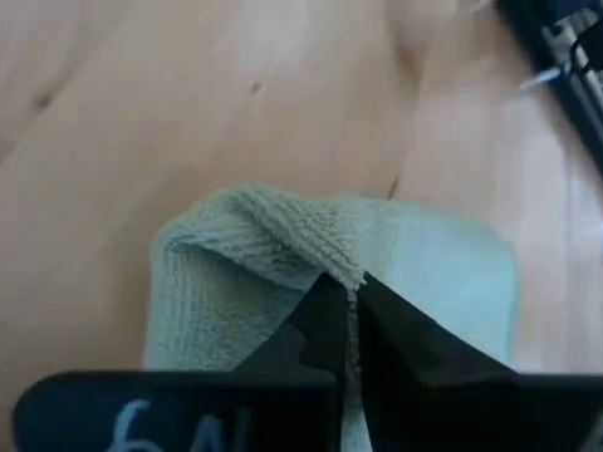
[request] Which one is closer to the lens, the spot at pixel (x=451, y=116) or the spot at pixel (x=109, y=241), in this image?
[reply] the spot at pixel (x=109, y=241)
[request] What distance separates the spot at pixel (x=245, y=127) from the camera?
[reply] approximately 157 millimeters
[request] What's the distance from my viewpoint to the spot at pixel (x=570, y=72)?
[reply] approximately 422 millimeters
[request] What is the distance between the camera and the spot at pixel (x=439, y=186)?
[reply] approximately 246 millimeters
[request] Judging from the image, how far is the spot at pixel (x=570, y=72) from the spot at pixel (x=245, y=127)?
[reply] approximately 421 millimeters
